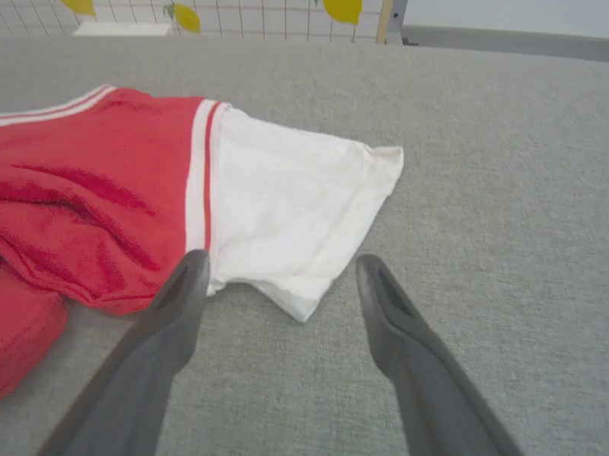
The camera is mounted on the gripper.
Of the spot at pixel (560, 14) and the spot at pixel (432, 292), the more remote from the camera is the spot at pixel (560, 14).
Seen from the camera, the spot at pixel (549, 328) lies at a depth of 177 millimetres.
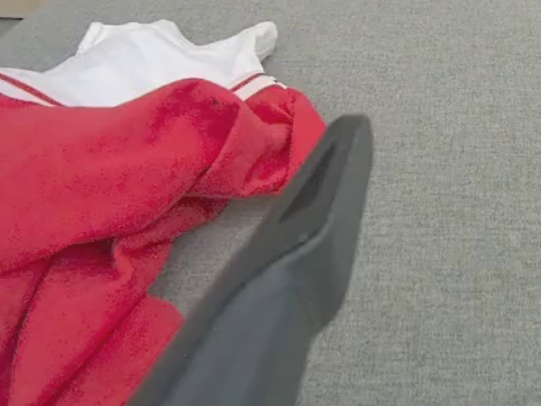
Of the spot at pixel (258, 373) and the spot at pixel (80, 227), the more remote from the camera is the spot at pixel (80, 227).
Seen from the camera, the spot at pixel (176, 389) lies at a depth of 71 millimetres.
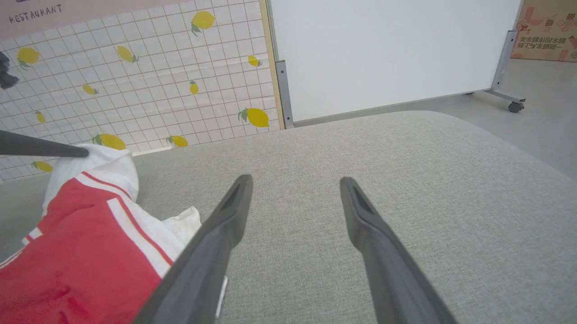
Of the spot at pixel (133, 24) and the spot at pixel (74, 123), the more remote from the camera is the spot at pixel (74, 123).
Seen from the camera, the spot at pixel (418, 148) lies at a depth of 308 millimetres.
